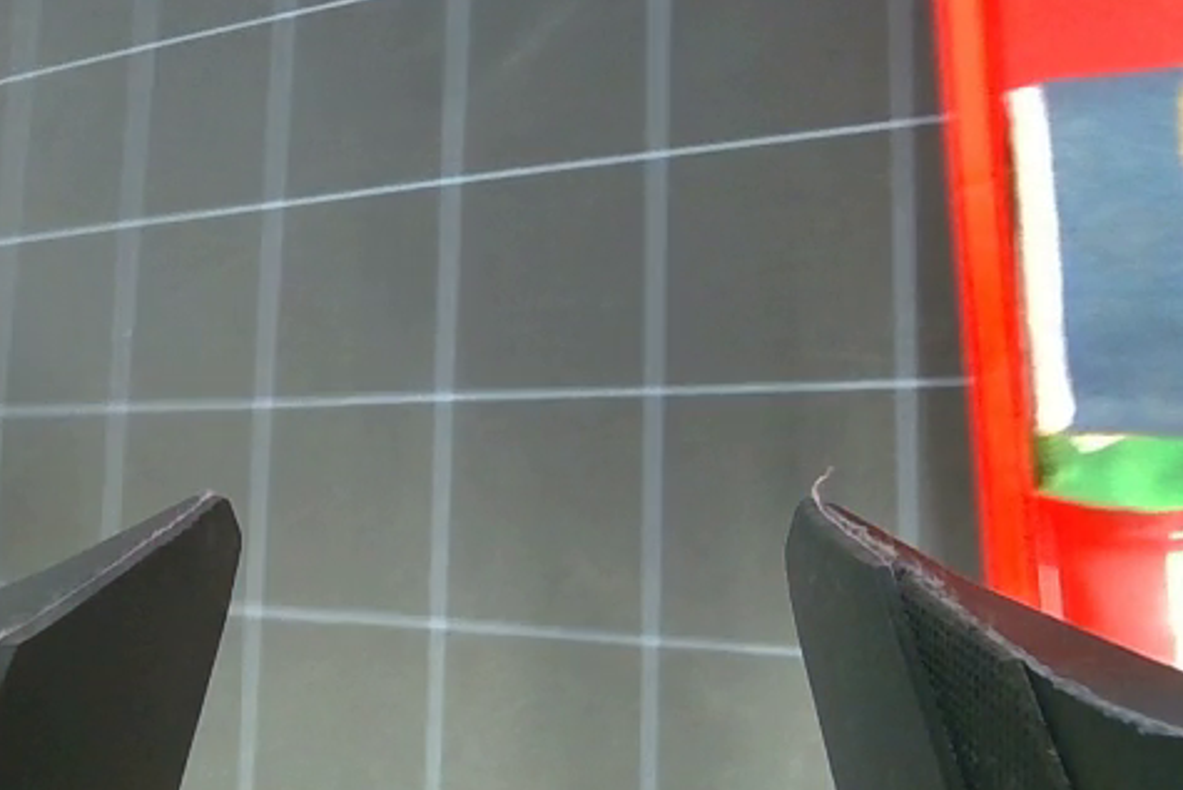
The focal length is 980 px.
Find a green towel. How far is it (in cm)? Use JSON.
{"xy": [1099, 469], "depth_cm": 32.6}
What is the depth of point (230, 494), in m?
0.52
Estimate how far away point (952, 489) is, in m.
0.38
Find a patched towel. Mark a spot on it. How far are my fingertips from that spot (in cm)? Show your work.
Where the fingertips would meet: at (506, 523), depth ≈ 14.9 cm
Patched towel: at (1164, 180), depth ≈ 31.6 cm
Ahead = object depth − fingertip depth = 31.6 − 14.9 = 16.7 cm
Right of the fingertips ≈ 21.2 cm
Down from the fingertips ≈ -9.1 cm
Straight-line distance = √(ahead² + right² + down²) = √(16.7² + 21.2² + (-9.1)²) = 28.5 cm
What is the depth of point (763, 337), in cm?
41.3
